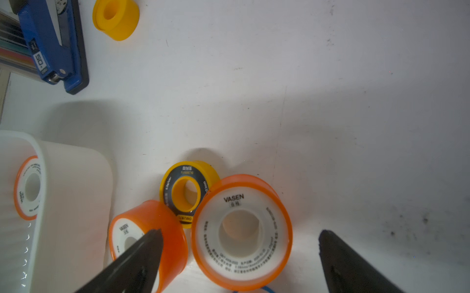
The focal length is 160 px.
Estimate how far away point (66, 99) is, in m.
0.236
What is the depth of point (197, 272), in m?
0.155
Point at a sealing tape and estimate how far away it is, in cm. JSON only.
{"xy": [150, 216], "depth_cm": 13.5}
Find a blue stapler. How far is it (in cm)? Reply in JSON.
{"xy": [61, 61], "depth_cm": 20.7}
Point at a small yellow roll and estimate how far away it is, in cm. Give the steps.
Pixel: (115, 13)
Edges: (92, 20), (138, 20)
Apparent size = 138 - 92 = 46 px
Actual size ≈ 5.9 cm
Distance from the camera = focal length × actual size / apparent size = 160 × 5.9 / 46 = 20.5 cm
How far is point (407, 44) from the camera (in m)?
0.126
